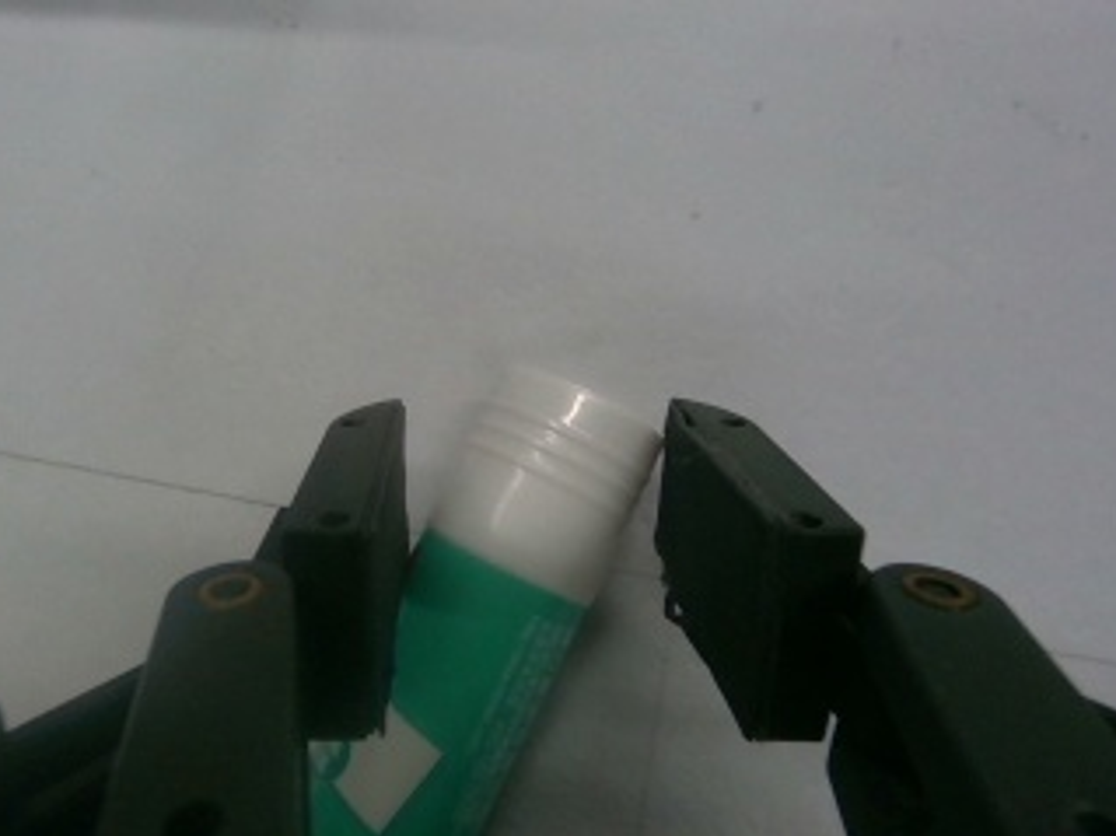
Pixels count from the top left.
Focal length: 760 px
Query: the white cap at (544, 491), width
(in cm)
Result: Around 2.0 centimetres, I'd say.
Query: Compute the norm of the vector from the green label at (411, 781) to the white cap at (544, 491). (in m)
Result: It comes to 0.033 metres.
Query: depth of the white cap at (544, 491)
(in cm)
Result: It's about 8.3 centimetres away.
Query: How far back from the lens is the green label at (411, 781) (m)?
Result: That's 0.079 metres.
